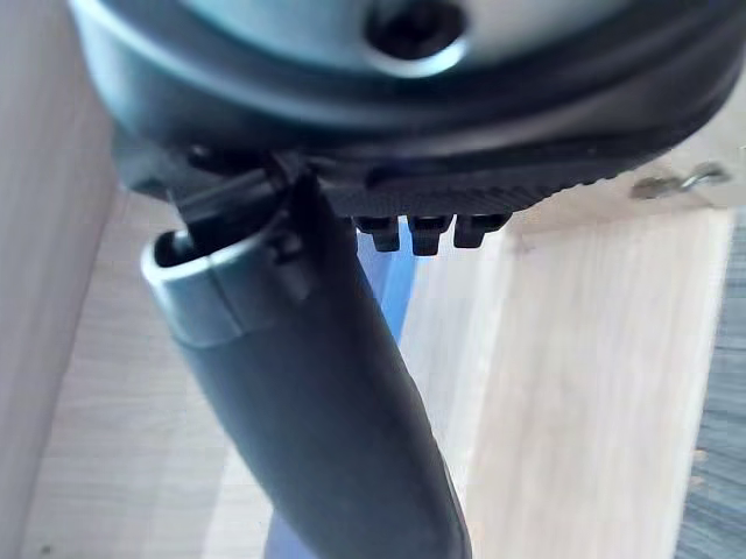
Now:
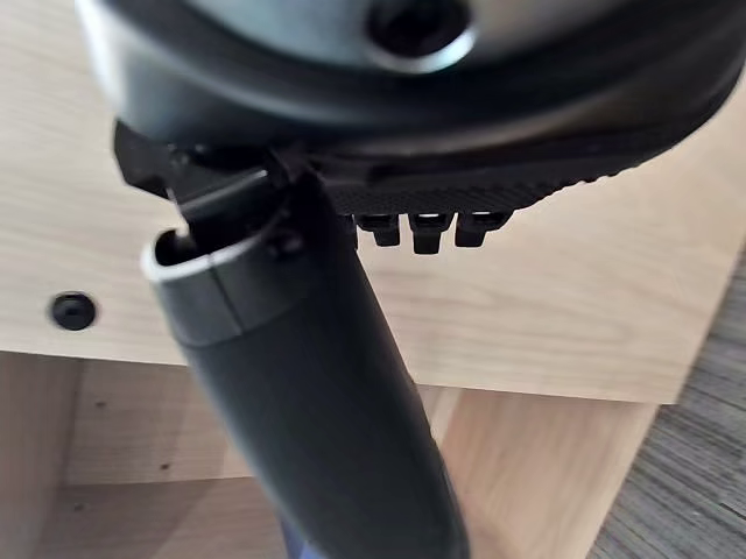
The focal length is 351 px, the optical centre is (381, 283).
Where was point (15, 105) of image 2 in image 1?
out of view
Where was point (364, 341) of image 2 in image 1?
on the gripper
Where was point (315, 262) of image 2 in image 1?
on the gripper
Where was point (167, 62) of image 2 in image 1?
on the gripper
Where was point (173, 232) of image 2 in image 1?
on the gripper
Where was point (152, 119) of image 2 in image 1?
on the gripper
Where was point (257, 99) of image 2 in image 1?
on the gripper
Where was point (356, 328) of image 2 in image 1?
on the gripper
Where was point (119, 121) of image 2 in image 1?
on the gripper
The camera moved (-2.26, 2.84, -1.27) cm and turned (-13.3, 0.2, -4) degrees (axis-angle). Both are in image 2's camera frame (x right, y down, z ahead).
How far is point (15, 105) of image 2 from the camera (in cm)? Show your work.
Same point in image 1: out of view, so can't triangulate
Estimated depth ≈ 18.0 cm
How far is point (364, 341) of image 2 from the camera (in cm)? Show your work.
Same point in image 1: it moves with the camera, so can't triangulate
Estimated depth ≈ 6.3 cm
